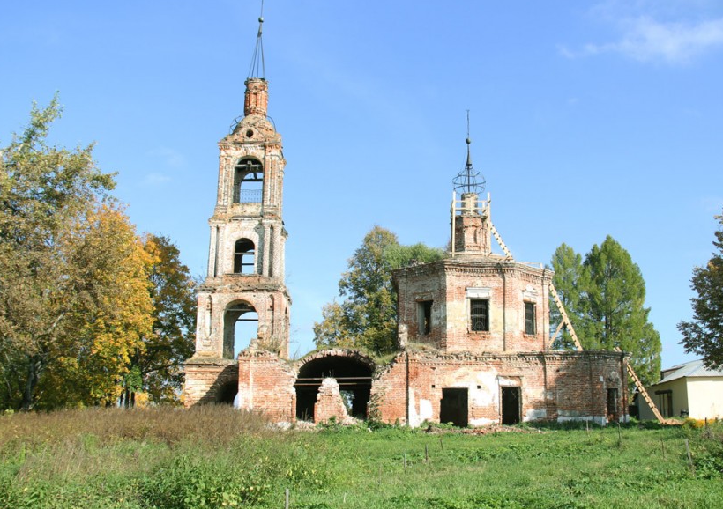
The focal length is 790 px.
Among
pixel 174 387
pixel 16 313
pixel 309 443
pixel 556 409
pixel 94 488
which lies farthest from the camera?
pixel 174 387

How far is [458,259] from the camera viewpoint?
31217mm

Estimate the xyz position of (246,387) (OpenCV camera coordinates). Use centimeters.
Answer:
(-422, 487, 2886)

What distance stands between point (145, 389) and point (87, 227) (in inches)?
451

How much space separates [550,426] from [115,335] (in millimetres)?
17501

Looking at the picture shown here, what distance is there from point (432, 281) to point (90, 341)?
527 inches

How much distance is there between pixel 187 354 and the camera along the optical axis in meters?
36.8

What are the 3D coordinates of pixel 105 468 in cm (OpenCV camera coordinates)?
(-480, 401, 1475)

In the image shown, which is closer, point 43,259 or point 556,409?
point 43,259

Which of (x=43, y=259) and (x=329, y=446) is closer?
(x=329, y=446)

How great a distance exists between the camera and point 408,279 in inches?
1251

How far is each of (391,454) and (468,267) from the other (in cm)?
1129

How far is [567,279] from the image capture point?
44.8 meters

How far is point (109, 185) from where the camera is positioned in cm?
2693

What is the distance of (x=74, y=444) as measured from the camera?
17.6 meters

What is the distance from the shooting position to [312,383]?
32.9 meters

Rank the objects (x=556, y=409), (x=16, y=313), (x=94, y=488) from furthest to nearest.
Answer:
(x=556, y=409)
(x=16, y=313)
(x=94, y=488)

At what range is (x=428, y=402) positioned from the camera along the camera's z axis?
28.7 meters

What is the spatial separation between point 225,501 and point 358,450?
28.7ft

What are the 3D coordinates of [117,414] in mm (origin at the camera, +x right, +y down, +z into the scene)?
(-6893, 4525, 22263)

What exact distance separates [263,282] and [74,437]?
1470 cm

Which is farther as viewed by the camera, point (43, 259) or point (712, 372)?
point (712, 372)

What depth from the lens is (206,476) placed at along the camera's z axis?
13682 millimetres
